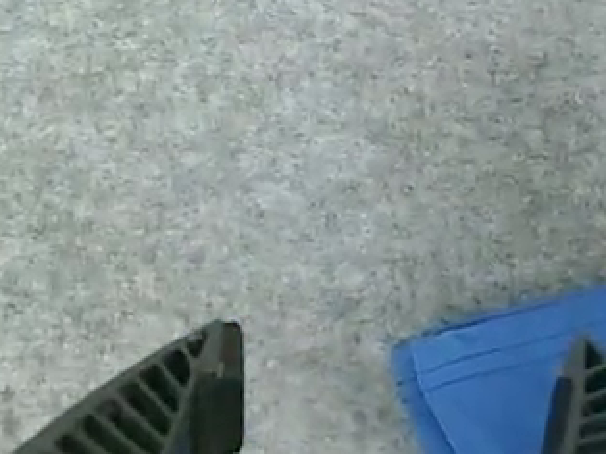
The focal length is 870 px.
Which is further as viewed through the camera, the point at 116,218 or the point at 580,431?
the point at 116,218

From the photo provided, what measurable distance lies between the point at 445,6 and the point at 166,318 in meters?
0.17

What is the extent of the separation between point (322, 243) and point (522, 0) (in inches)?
5.39

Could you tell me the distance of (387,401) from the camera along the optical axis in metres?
0.33

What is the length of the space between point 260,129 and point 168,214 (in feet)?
0.17

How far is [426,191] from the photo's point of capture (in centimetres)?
34.5

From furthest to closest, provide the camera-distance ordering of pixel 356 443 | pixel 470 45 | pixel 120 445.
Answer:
1. pixel 470 45
2. pixel 356 443
3. pixel 120 445

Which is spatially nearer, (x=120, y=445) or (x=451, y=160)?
(x=120, y=445)

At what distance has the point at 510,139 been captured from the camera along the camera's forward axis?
1.157 feet

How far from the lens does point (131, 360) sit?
324 millimetres

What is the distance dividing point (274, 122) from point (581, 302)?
0.448 feet

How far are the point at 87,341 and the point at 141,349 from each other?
20mm

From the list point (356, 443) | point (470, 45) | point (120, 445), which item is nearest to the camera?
point (120, 445)

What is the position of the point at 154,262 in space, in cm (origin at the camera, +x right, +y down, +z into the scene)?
(-5.7, 1.4, 33.3)

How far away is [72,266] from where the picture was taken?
13.05 inches

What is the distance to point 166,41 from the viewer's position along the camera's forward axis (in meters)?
0.35

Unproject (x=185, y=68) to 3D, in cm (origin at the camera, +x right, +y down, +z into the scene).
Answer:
(-4.8, -6.5, 35.2)

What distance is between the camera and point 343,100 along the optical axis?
352 millimetres

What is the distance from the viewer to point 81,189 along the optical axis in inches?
13.33

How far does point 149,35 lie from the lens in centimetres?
35.5

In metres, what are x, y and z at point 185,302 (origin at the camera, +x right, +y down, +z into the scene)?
(-0.045, 0.029, 0.330)

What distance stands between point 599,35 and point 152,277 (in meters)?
0.21
